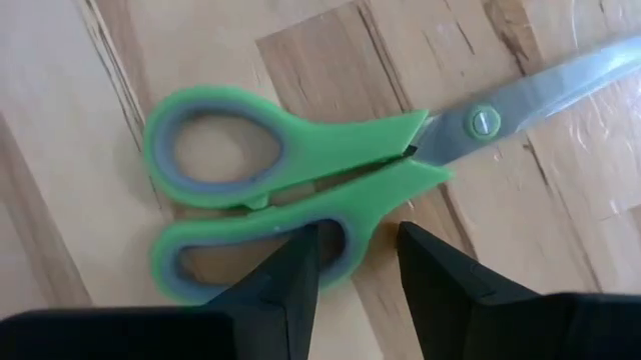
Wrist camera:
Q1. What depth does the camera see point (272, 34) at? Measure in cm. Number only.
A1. 10.9

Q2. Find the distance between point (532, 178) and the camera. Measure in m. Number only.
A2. 0.113

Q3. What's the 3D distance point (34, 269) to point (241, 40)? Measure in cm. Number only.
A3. 11.0

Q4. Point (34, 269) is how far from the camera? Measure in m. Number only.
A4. 0.115

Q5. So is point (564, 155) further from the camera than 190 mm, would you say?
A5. No.

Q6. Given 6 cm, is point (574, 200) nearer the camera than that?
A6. No.

